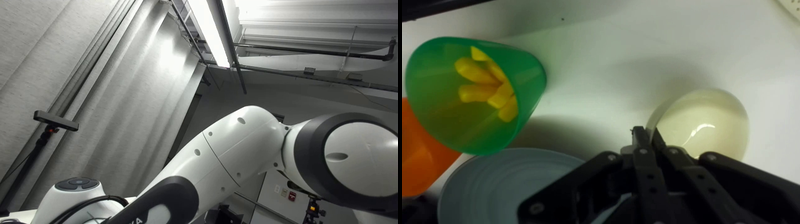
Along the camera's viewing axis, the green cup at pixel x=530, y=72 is 16.3 centimeters out.
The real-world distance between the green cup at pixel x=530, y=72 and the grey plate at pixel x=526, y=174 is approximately 13.7 centimeters.
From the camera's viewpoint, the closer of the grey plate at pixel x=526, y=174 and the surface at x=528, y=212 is the surface at x=528, y=212.
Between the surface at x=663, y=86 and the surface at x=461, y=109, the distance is 15.6 centimeters.
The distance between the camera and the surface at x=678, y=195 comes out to 9.7 centimeters.
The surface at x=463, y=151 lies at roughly 15.5 centimeters from the camera.
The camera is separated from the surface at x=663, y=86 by 19.0 centimeters.
